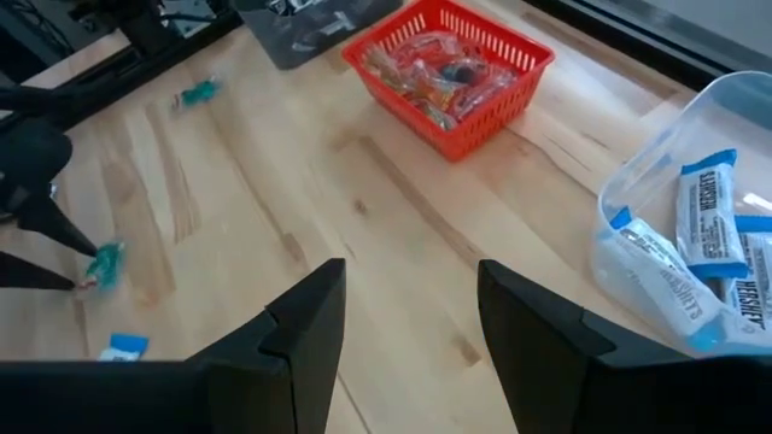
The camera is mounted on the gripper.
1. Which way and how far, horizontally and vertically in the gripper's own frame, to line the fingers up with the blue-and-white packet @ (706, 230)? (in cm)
right by 18.6 cm and down by 3.8 cm
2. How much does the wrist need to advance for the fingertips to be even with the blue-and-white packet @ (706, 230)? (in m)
0.124 m
